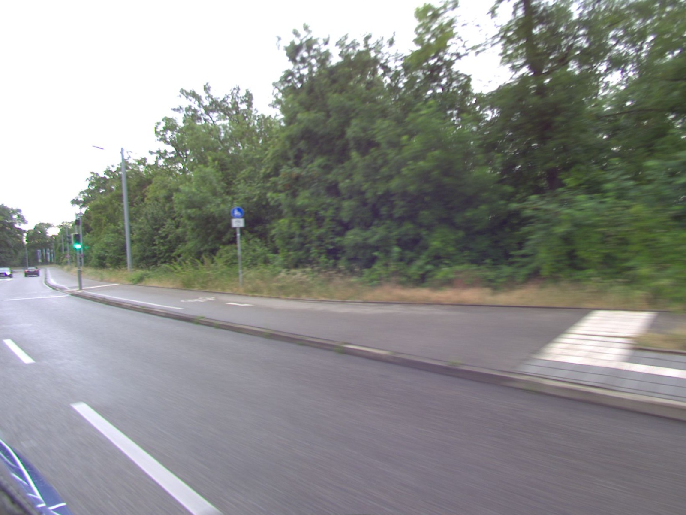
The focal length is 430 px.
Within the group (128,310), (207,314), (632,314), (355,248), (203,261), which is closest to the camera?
(632,314)

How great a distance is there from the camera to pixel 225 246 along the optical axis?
20183mm

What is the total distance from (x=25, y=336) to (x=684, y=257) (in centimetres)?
1343

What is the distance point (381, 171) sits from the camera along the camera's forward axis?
46.8 ft

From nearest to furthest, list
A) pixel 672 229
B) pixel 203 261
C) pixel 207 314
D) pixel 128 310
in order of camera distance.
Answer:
pixel 672 229 → pixel 207 314 → pixel 128 310 → pixel 203 261

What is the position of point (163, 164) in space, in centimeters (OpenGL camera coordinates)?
(-2500, 1263, -6095)

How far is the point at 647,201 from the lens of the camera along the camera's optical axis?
1033 centimetres

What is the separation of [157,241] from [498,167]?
79.5 feet

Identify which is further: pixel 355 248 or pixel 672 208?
pixel 355 248

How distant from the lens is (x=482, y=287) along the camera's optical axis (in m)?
11.2

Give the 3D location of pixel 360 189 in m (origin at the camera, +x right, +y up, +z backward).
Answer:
(0.58, 2.19, -14.03)

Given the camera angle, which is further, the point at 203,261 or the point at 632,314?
the point at 203,261

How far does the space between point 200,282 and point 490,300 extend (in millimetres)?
13161

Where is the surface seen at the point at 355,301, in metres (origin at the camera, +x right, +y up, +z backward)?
(0.33, -1.08, -10.95)

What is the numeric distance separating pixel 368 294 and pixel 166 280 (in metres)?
14.0

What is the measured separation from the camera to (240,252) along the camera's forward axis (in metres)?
19.6

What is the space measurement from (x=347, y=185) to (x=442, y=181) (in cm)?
305

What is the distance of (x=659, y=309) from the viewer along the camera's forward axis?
7.41 m

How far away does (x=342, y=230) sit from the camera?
14.6 metres

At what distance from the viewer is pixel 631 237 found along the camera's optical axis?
873cm

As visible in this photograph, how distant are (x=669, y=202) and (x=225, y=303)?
455 inches

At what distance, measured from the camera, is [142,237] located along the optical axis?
30.4m
